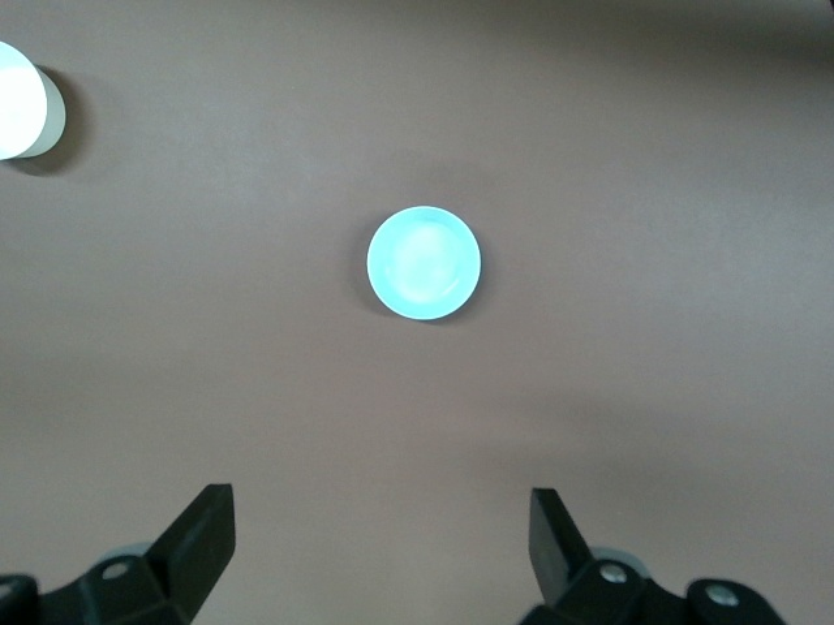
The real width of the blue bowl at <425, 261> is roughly 0.123 meters.
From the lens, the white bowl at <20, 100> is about 0.530 meters away.
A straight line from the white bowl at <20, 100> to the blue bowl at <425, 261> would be 0.462 meters long.
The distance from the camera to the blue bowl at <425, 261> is 0.573 meters.
